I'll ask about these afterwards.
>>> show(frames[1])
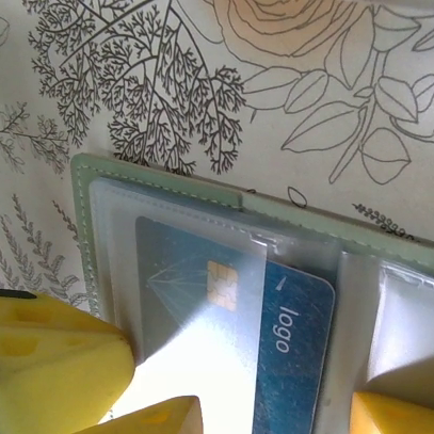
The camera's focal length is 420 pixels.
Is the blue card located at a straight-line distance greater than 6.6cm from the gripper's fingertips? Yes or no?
no
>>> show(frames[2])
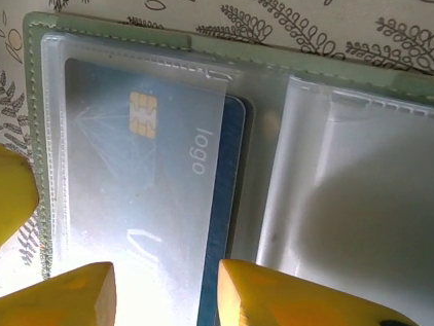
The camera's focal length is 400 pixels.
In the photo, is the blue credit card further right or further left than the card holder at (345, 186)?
left
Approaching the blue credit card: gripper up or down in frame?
up
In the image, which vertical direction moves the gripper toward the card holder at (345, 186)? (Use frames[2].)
up
